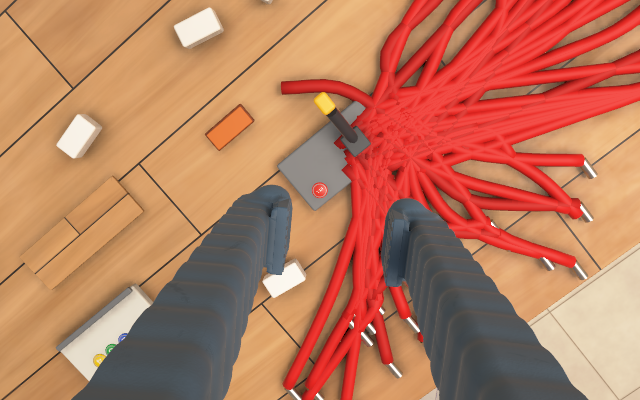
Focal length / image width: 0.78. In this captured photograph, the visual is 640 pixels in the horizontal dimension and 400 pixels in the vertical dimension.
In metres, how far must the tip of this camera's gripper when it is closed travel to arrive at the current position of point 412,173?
0.333

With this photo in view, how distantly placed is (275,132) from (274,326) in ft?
0.842

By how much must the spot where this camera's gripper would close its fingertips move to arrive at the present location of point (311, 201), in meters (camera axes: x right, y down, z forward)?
(-0.021, -0.018, 0.325)

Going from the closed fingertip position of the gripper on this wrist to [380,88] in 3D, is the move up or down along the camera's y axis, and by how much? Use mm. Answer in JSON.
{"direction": "up", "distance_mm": 153}

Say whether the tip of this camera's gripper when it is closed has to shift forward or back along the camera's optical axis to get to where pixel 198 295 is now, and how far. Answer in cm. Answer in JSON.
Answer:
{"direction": "back", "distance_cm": 16.1}

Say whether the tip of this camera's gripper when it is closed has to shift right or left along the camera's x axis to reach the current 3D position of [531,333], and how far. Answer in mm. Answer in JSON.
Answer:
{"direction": "right", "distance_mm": 48}

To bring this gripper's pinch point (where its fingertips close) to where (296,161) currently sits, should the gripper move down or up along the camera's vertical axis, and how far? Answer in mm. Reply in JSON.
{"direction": "up", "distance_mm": 67}

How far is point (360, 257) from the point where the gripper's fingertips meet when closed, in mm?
339

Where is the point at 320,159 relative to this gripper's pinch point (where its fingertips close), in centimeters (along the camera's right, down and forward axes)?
(-1.0, -7.0, 31.6)

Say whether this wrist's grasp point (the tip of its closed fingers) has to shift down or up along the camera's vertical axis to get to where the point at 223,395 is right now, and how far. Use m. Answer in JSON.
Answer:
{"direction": "down", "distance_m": 0.035}

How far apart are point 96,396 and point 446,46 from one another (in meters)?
0.579

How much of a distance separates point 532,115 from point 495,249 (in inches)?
6.79

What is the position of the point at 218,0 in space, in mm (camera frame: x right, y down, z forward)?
(-121, -238, 602)

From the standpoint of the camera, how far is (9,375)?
69.5cm

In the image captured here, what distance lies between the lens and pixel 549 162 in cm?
60.8

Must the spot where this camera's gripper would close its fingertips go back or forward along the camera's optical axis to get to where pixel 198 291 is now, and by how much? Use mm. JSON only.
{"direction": "back", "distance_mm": 158}

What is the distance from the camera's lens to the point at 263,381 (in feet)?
2.250

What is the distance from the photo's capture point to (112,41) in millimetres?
613

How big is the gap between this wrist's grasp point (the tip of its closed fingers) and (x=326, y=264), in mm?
358

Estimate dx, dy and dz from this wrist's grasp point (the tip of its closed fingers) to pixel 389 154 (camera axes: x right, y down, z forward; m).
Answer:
(0.074, -0.075, 0.309)
